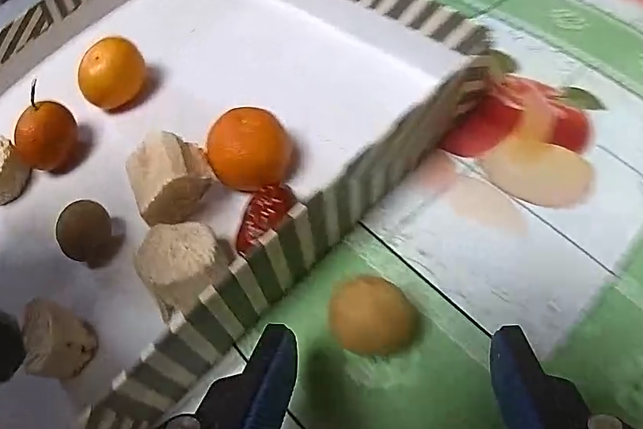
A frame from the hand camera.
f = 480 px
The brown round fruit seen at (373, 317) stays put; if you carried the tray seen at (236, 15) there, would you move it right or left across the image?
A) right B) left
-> A
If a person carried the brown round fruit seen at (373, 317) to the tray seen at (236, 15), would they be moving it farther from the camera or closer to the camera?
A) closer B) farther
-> B
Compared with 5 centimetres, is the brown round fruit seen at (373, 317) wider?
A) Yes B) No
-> B
